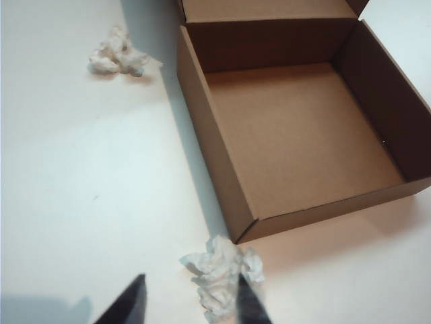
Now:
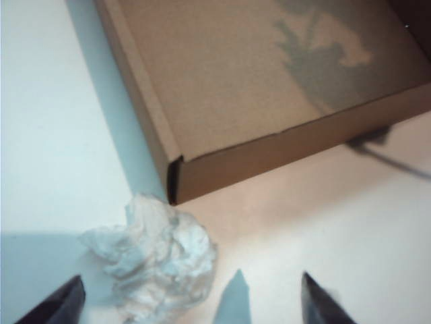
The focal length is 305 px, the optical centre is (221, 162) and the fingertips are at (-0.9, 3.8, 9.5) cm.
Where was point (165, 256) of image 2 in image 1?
[237, 272]
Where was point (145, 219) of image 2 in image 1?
[223, 250]
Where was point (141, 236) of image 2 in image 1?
[221, 260]
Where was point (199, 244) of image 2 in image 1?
[258, 265]
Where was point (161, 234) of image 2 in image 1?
[233, 259]
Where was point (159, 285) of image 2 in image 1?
[229, 290]
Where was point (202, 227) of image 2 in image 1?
[259, 257]
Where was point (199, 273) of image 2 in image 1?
[259, 280]
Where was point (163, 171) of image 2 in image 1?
[239, 222]
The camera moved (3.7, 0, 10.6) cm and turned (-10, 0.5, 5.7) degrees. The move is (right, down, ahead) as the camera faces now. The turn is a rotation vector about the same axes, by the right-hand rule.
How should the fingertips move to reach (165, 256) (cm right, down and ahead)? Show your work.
Match in image 1: (237, 272)
Lens distortion: small
With the camera's turn undone = (237, 272) rotated by (10, -0.5, -5.7) degrees = (241, 213)
Shift in x = 241 − 165 = 76 px
Pixels from centre = 241 − 221 = 20 px
Depth = (focal length × move right − pixels from centre × move ahead) ÷ shift = (305 × 3.7 − 20 × 10.6) ÷ 76 = (1128.5 − 212) ÷ 76 = 916.5 ÷ 76 = 12.1 cm
Right of the camera = (x − centre x) × depth ÷ focal length = (165 − 221) × 12.1 ÷ 305 = -2.2 cm
Down from the camera = (y − centre y) × depth ÷ focal length = (256 − 162) × 12.1 ÷ 305 = 3.7 cm
Offset = (right, down, depth) − fingertips = (-2.2, 3.7, 12.1) − (-0.9, 3.8, 9.5) = (-1.3, -0.1, 2.6) cm
Between the fingers? no
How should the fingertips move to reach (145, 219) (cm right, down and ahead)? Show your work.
Match in image 1: (223, 250)
Lens distortion: small
With the camera's turn undone = (223, 250) rotated by (10, -0.5, -5.7) degrees = (226, 194)
Shift in x = 226 − 145 = 81 px
Pixels from centre = 226 − 221 = 5 px
Depth = (focal length × move right − pixels from centre × move ahead) ÷ shift = (305 × 3.7 − 5 × 10.6) ÷ 81 = (1128.5 − 53) ÷ 81 = 1075.5 ÷ 81 = 13.3 cm
Right of the camera = (x − centre x) × depth ÷ focal length = (145 − 221) × 13.3 ÷ 305 = -3.3 cm
Down from the camera = (y − centre y) × depth ÷ focal length = (219 − 162) × 13.3 ÷ 305 = 2.5 cm
Offset = (right, down, depth) − fingertips = (-3.3, 2.5, 13.3) − (-0.9, 3.8, 9.5) = (-2.4, -1.3, 3.8) cm
Between the fingers? no
